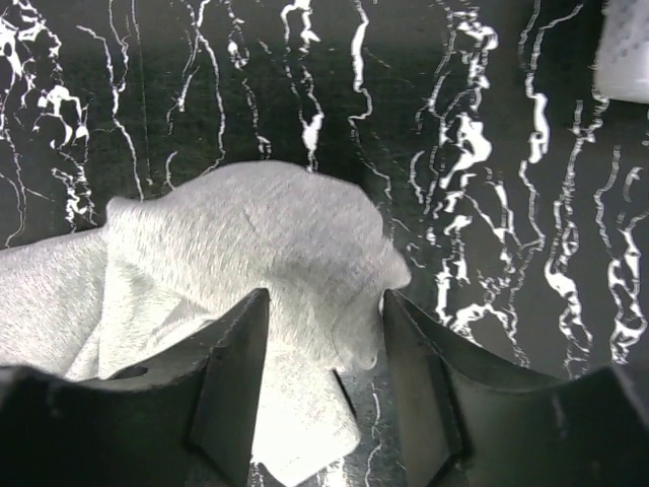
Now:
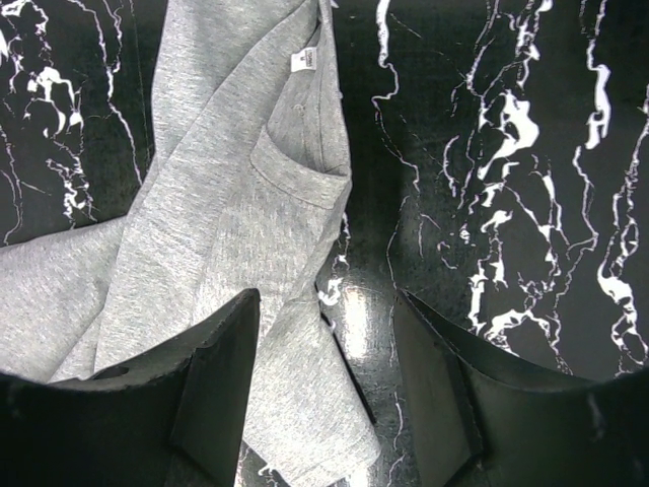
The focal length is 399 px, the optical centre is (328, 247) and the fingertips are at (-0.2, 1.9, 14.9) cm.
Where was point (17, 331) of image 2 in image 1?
[16, 328]
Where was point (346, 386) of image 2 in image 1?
[328, 376]
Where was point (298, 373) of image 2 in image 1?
[284, 365]
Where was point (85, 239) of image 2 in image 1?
[87, 241]
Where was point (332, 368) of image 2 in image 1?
[315, 360]
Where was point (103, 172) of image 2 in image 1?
[105, 181]
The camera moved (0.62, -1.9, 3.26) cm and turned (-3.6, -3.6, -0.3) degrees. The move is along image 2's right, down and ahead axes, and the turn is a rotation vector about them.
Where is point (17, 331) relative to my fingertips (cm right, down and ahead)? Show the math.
Match in image 1: (16, 328)
Lens distortion: small
Corrected for the turn = (16, 328) rotated by (3.6, 3.6, 0.3) degrees = (57, 298)
Disparity in x = 57 - 17 = 40 px
Pixels from centre = 57 - 328 = -271 px
Depth = (focal length * move right - pixels from centre * move ahead) / disparity = (399 * 0.62 - (-271) * 3.26) / 40 = (247.38 - (-883.46)) / 40 = 1130.84 / 40 = 28.3 cm
Right of the camera ~ -22.4 cm
Down from the camera ~ 6.0 cm
Offset = (right, down, depth) - fingertips = (-22.4, 6.0, 28.3) - (-0.2, 1.9, 14.9) = (-22.2, 4.1, 13.4) cm
Is that point where the fingertips would close? no
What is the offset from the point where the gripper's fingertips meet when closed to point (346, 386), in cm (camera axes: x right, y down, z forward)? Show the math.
Match in image 1: (328, 376)
Lens distortion: small
Corrected for the turn = (328, 376) rotated by (3.6, 3.6, 0.3) degrees = (352, 349)
Disparity in y = 349 - 386 = -37 px
Pixels from centre = 349 - 247 = 102 px
Depth = (focal length * move down - pixels from centre * move ahead) / disparity = (399 * (-1.9) - 102 * 3.26) / (-37) = (-758.1 - 332.52) / (-37) = -1090.62 / (-37) = 29.5 cm
Right of the camera = (x - centre x) * depth / focal length = (346 - 328) * 29.5 / 399 = 1.3 cm
Down from the camera = (y - centre y) * depth / focal length = (386 - 247) * 29.5 / 399 = 10.3 cm
Offset = (right, down, depth) - fingertips = (1.3, 10.3, 29.5) - (-0.2, 1.9, 14.9) = (1.5, 8.4, 14.6) cm
Is that point where the fingertips would close? no
